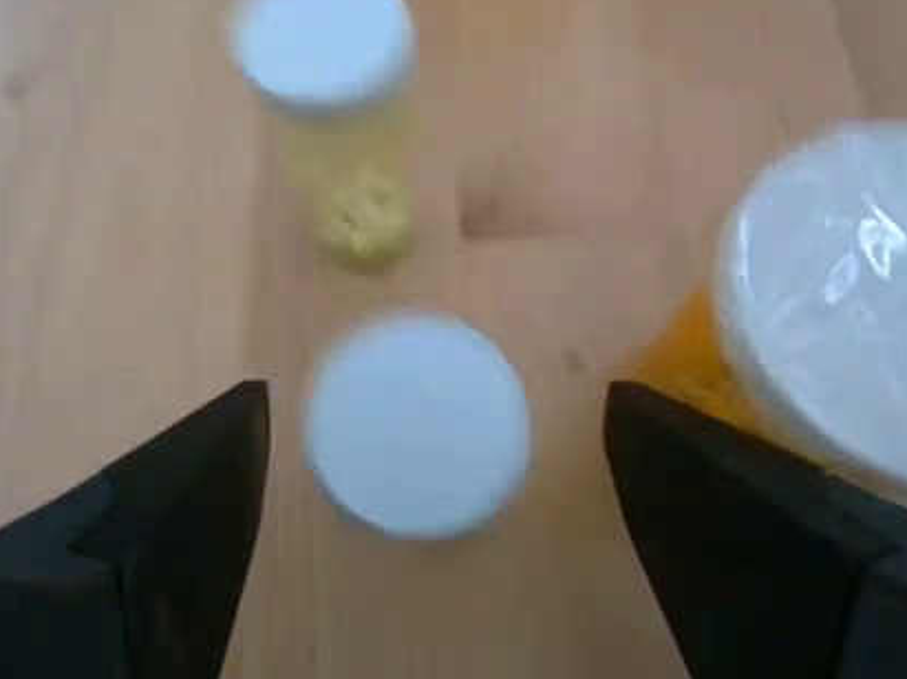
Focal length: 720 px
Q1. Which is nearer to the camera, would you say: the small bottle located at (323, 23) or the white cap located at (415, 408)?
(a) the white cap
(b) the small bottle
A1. a

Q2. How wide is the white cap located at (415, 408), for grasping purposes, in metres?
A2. 0.024 metres

